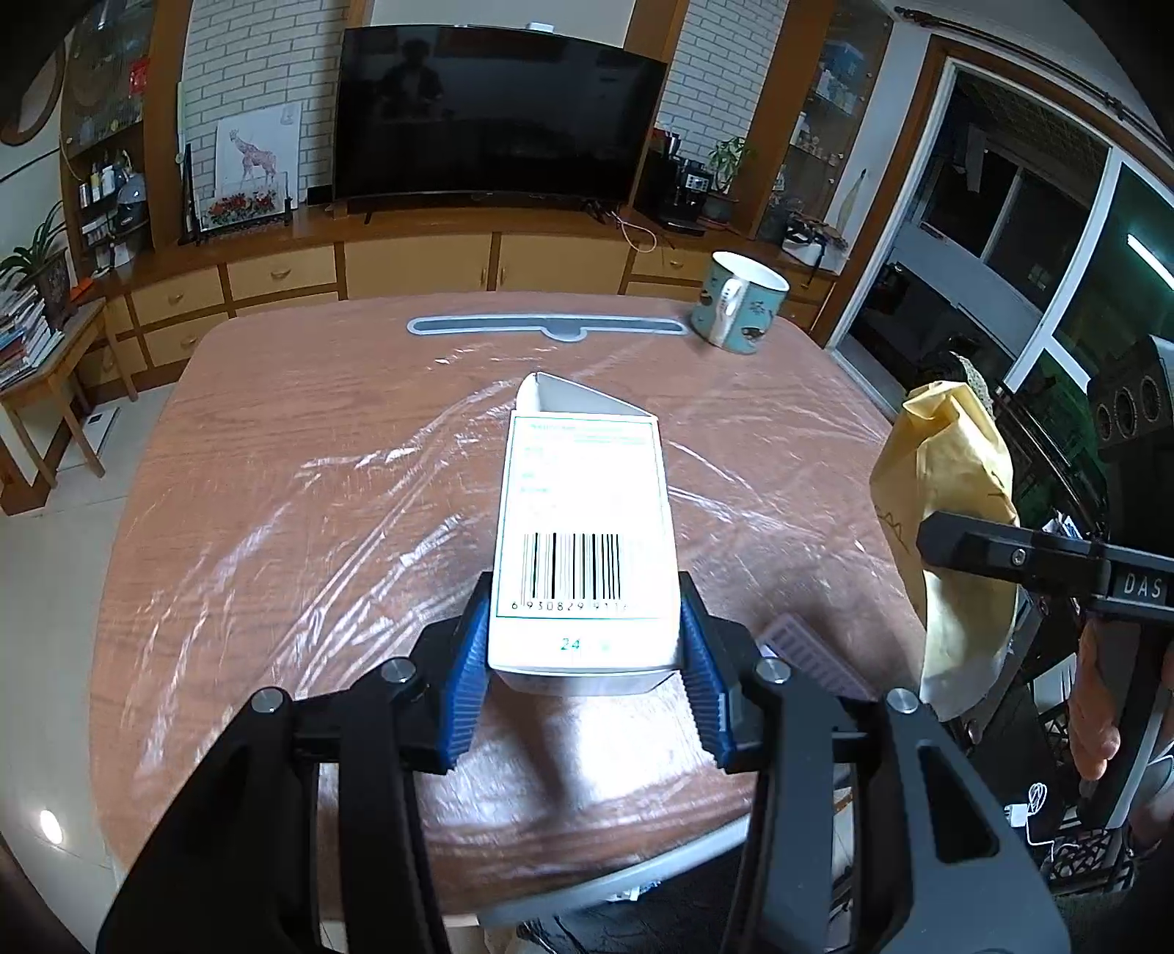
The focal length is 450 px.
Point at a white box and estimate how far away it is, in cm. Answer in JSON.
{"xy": [585, 614], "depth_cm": 9.9}
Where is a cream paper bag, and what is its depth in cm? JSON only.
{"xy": [943, 459], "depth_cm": 11.9}
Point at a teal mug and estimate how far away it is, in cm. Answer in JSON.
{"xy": [743, 296], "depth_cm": 38.6}
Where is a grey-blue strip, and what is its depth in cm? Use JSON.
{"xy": [556, 326], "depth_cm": 39.1}
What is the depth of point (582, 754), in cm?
16.9
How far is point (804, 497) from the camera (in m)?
0.307
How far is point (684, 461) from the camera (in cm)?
30.4
